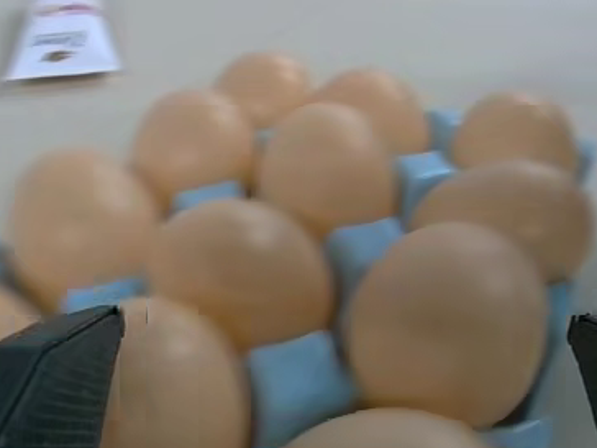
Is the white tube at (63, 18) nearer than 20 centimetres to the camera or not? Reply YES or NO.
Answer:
NO.
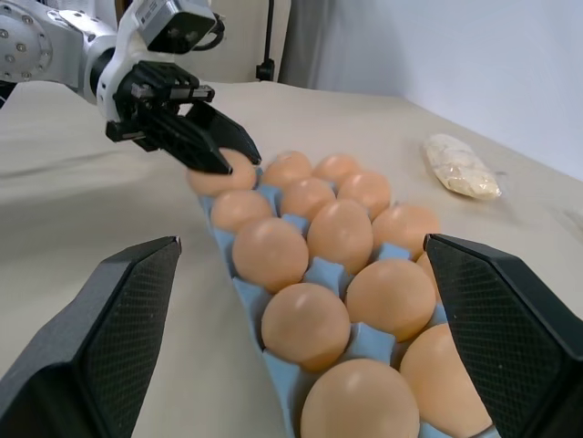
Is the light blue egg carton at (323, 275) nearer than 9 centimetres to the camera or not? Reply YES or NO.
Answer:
NO.
